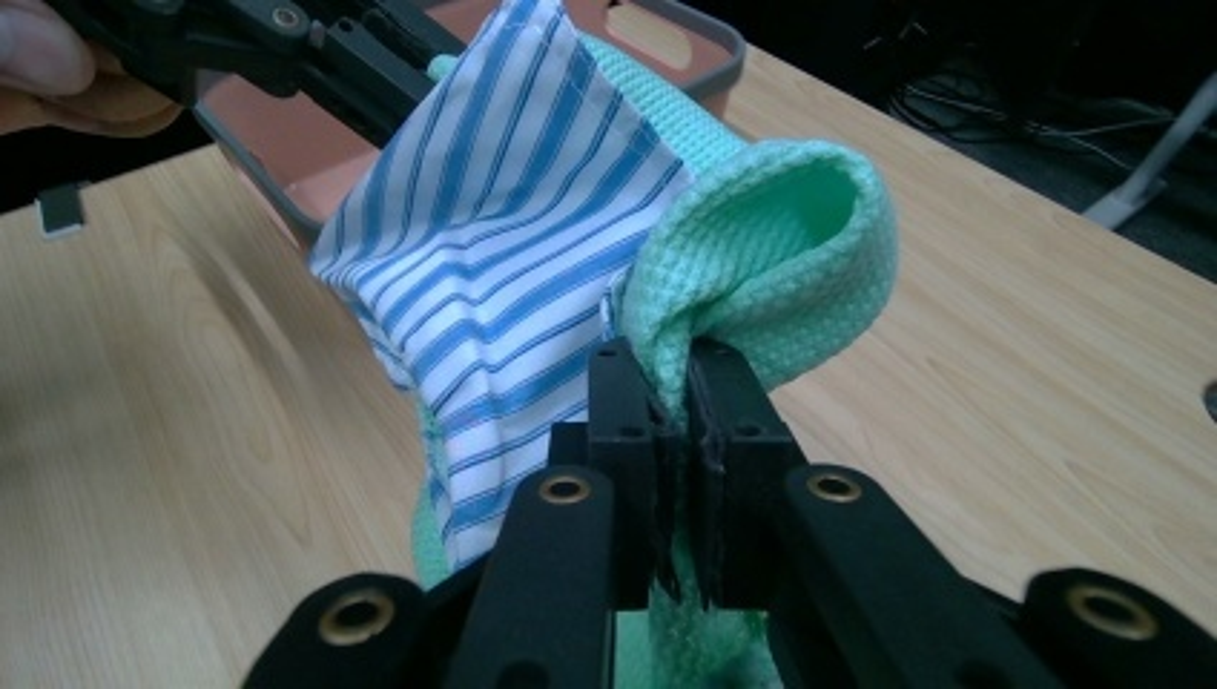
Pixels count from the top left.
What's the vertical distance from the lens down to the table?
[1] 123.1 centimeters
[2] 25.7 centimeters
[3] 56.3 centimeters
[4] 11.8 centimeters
2
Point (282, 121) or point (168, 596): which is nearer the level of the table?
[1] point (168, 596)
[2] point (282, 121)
1
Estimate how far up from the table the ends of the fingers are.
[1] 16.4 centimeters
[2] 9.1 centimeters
1
